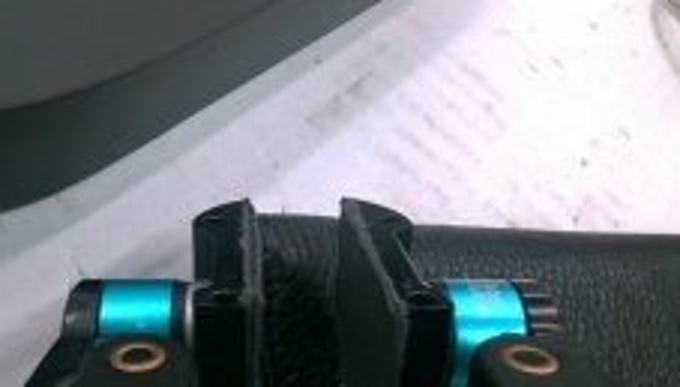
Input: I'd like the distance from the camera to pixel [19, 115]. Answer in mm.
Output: Approximately 93 mm
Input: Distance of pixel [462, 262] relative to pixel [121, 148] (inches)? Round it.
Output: Approximately 3 in
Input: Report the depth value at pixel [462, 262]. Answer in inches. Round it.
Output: Approximately 5 in
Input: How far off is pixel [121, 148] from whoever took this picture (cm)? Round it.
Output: Approximately 13 cm
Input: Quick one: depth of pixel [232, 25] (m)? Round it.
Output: Approximately 0.13 m
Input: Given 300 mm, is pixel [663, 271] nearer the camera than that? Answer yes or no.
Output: Yes
